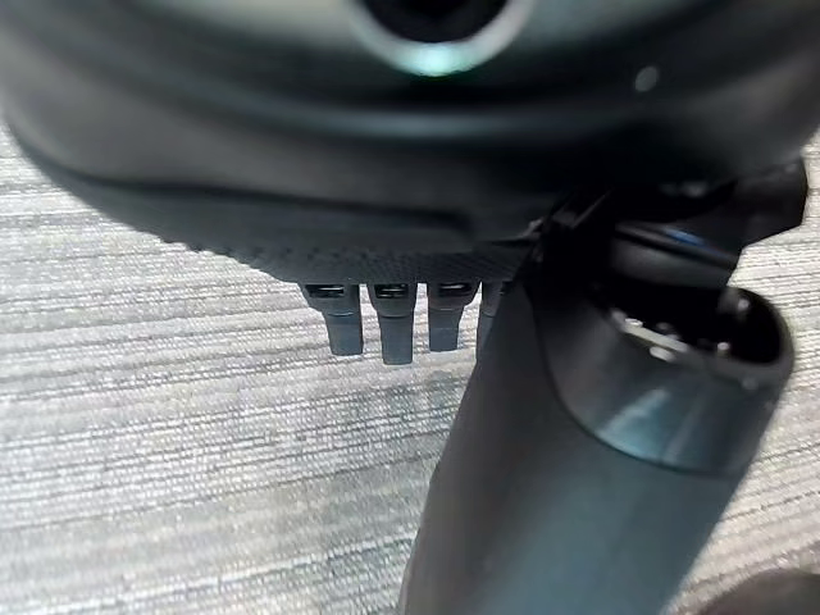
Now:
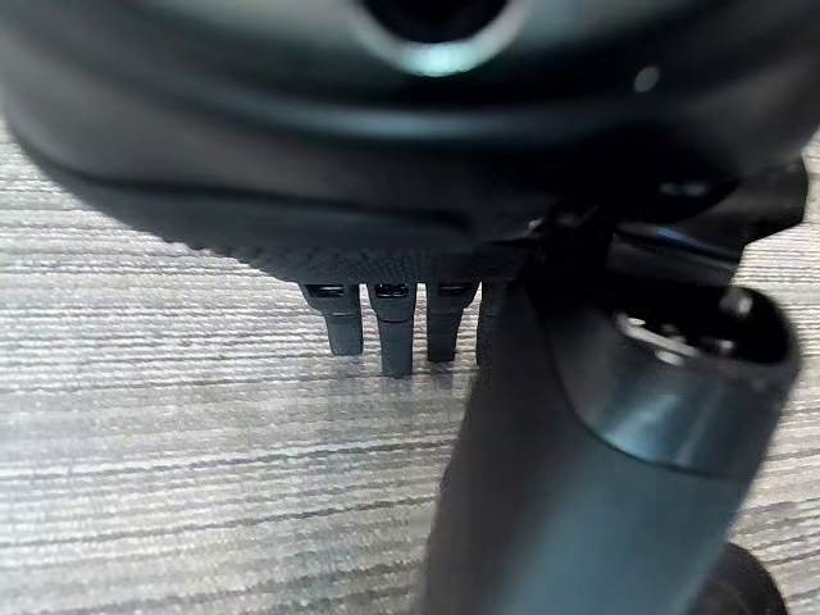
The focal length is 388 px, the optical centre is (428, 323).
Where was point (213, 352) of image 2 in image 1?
[325, 445]
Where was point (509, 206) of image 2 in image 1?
on the gripper
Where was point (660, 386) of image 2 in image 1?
moved
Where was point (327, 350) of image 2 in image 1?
[426, 429]
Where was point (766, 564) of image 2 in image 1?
out of view
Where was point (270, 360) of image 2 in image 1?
[378, 446]
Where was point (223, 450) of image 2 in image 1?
[353, 542]
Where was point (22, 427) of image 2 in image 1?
[167, 542]
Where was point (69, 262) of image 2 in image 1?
[180, 371]
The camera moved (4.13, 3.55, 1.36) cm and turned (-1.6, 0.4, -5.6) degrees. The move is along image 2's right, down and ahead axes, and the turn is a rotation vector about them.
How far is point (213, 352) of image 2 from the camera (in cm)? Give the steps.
In image 1: (325, 445)
Lens distortion: small
With the camera's turn undone = (325, 445) rotated by (1.6, -0.4, 5.6) degrees = (312, 423)
Shift in x = 312 - 213 = 99 px
Pixels from centre = 312 - 428 = -116 px
Depth = (focal length * move right - pixels from centre * move ahead) / shift = (388 * 4.13 - (-116) * 1.36) / 99 = (1602.44 - (-157.76)) / 99 = 1760.2 / 99 = 17.8 cm
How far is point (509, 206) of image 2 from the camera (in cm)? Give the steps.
In image 1: it moves with the camera, so can't triangulate
Estimated depth ≈ 6.0 cm
